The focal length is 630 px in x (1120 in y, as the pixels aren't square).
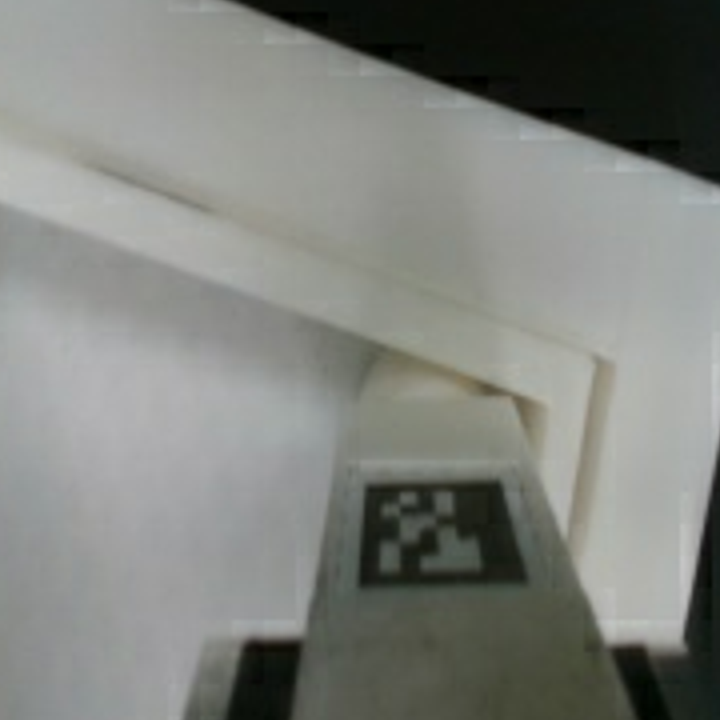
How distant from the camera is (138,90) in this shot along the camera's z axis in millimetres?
112

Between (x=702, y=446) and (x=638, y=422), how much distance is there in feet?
0.04

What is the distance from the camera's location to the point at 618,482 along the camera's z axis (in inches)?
4.45

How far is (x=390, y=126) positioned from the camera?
108 mm

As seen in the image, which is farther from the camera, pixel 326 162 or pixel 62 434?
pixel 62 434

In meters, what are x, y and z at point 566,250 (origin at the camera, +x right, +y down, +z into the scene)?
(0.036, -0.011, 0.108)

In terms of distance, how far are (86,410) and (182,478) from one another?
0.02 metres

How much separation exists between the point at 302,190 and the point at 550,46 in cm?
5.6

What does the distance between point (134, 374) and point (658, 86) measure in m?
0.12

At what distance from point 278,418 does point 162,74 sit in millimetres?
50

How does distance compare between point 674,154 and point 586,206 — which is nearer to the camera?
point 586,206

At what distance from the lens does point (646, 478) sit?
112 mm

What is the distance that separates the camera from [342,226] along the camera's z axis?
0.11m

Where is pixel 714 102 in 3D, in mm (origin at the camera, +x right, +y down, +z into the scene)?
(74, -30, 128)

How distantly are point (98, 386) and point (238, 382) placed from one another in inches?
1.24

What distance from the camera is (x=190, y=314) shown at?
0.466 ft

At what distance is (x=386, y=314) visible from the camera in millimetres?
114

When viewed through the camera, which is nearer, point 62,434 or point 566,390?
point 566,390

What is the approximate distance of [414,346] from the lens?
0.11 meters

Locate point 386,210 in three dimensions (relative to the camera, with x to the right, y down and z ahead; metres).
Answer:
(0.005, -0.015, 0.111)

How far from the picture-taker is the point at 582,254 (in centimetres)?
10.8
